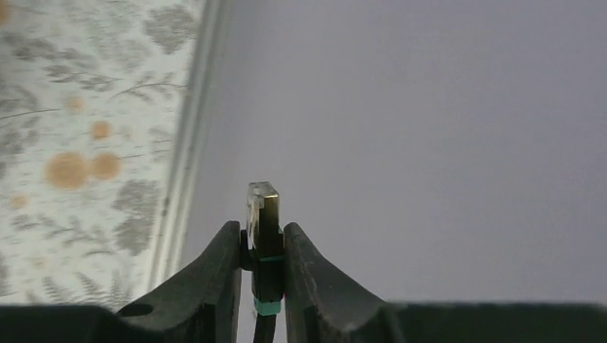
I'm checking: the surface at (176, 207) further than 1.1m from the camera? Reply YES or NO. NO
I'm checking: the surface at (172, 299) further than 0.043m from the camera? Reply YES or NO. YES
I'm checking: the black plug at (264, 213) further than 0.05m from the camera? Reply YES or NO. YES
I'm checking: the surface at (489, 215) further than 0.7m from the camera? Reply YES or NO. NO
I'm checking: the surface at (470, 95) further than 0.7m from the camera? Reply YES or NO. NO
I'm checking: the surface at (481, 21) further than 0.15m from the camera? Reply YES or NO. YES
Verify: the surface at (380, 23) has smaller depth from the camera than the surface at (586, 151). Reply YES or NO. NO
